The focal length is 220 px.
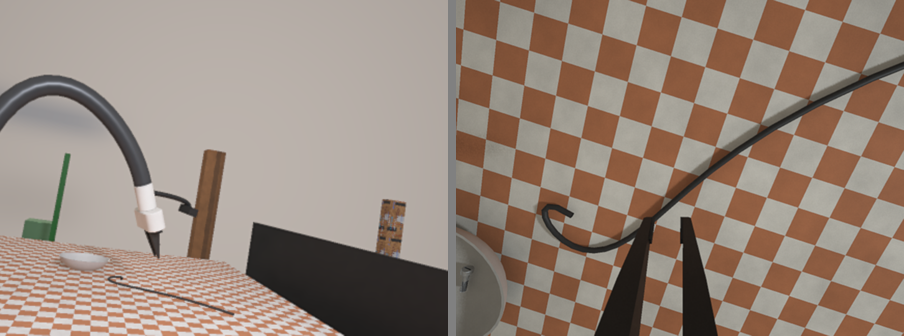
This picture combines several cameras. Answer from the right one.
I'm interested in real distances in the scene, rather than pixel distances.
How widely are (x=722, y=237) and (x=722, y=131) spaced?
11.4 centimetres

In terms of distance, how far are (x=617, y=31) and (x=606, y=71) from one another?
0.036m

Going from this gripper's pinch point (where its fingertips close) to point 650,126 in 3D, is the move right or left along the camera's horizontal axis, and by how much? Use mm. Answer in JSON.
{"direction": "left", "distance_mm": 22}

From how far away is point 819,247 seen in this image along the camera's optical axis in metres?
0.228

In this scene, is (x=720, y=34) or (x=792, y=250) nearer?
(x=720, y=34)

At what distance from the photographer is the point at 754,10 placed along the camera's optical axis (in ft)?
0.615

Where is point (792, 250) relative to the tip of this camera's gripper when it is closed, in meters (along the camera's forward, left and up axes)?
(0.096, -0.128, -0.056)

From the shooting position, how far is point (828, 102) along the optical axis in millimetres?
195

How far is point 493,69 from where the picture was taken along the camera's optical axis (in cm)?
21.5

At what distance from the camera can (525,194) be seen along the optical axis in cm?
24.1

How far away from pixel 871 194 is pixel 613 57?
0.283 meters

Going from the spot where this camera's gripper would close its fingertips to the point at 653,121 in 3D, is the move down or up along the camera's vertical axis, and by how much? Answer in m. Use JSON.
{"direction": "up", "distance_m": 0.077}

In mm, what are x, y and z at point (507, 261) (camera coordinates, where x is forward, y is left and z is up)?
(262, 209, -113)

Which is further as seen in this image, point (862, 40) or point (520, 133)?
point (520, 133)

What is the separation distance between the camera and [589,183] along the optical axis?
233mm

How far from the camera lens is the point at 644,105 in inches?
8.31

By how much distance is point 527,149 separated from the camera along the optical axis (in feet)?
0.754

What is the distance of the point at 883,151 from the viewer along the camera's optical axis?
20.4 cm

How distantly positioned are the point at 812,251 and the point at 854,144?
0.117 meters

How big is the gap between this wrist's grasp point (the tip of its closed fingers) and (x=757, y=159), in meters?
0.122

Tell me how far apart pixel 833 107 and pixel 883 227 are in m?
0.134

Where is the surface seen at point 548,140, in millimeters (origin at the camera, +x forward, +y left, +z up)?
(226, 137, 28)

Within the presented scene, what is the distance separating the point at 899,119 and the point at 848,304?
0.200m

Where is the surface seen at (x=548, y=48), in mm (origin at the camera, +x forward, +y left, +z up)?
(207, 125, 114)
